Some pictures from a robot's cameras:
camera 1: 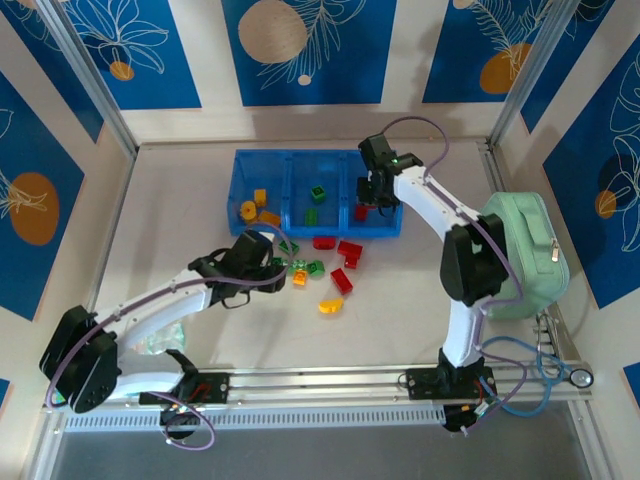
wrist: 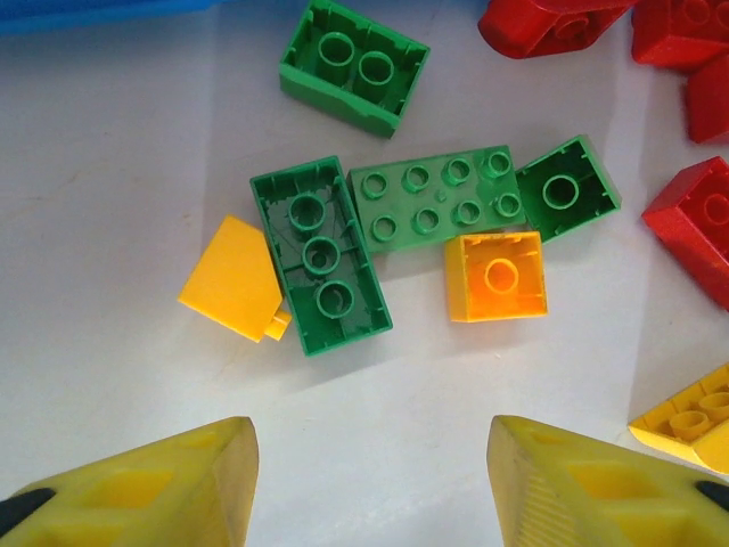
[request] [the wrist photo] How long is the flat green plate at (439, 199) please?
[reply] 0.063 meters
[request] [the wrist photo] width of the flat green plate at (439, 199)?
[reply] 0.032 meters
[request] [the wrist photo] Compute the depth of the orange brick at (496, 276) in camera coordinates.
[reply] 0.166 meters
